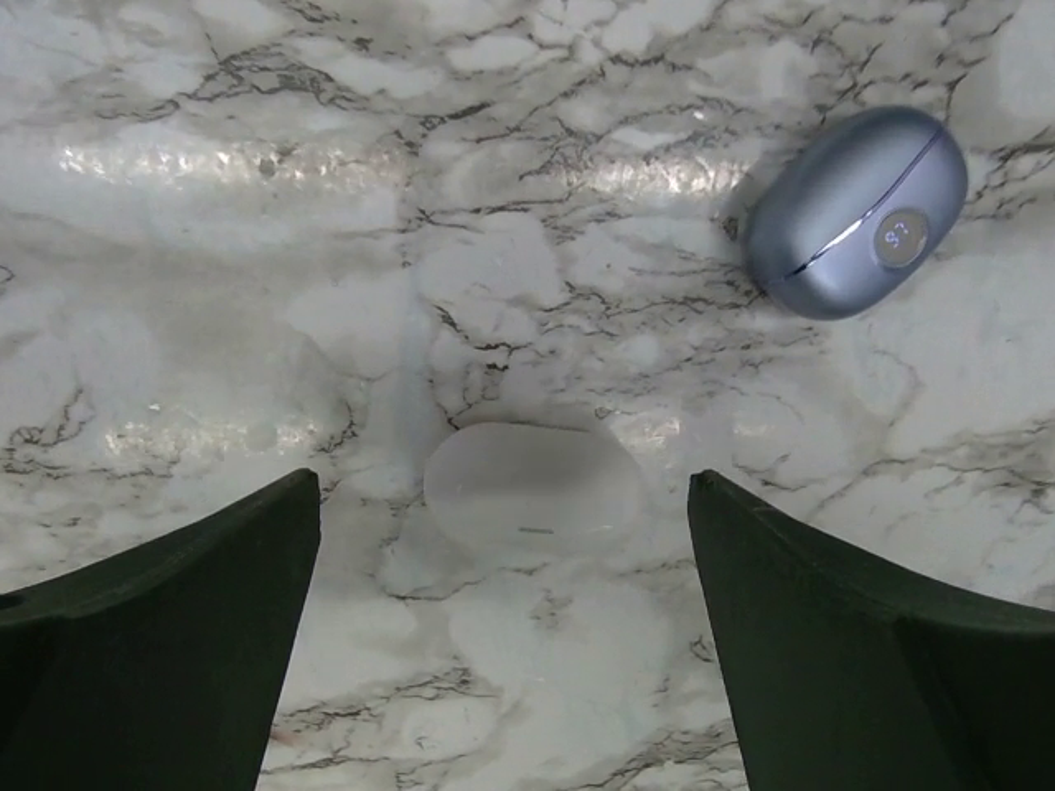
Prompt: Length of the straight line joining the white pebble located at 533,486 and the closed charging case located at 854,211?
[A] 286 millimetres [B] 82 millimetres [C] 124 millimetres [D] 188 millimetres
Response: [C] 124 millimetres

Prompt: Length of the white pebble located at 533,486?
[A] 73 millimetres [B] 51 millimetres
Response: [A] 73 millimetres

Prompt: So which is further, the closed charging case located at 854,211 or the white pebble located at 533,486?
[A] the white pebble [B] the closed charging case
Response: [A] the white pebble

